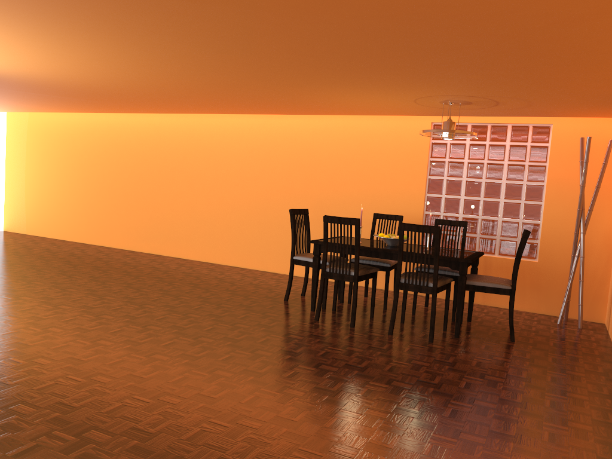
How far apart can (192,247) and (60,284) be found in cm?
205

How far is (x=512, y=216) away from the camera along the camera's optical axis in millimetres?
4927

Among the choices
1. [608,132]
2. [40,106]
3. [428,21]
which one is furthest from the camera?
[40,106]

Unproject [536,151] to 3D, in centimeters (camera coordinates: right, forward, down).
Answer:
(209, 481, -71)

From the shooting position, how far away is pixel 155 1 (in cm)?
218

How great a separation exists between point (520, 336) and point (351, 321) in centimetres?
129

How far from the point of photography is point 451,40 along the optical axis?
95.7 inches

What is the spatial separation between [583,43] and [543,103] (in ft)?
5.01

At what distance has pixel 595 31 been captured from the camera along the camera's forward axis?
84.8 inches

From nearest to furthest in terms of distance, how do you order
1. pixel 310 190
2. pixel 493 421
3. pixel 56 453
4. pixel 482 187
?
pixel 56 453, pixel 493 421, pixel 482 187, pixel 310 190

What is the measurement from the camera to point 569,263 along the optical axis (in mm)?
4720

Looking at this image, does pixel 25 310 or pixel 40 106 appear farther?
pixel 40 106

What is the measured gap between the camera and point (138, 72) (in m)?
3.71

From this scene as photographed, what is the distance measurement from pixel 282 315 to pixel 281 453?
6.89 ft

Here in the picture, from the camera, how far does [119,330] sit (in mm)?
3394

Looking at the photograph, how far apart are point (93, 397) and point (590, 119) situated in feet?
14.5

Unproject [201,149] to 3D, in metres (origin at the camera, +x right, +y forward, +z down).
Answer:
(-1.26, 6.38, -0.96)

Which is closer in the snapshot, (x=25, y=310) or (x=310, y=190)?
(x=25, y=310)

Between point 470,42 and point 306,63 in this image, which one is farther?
point 306,63

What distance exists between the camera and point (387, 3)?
6.58ft

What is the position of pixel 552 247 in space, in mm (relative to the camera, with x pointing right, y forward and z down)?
(2222, 4776, 159)

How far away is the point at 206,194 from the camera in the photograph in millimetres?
6383

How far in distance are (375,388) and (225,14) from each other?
1.92m
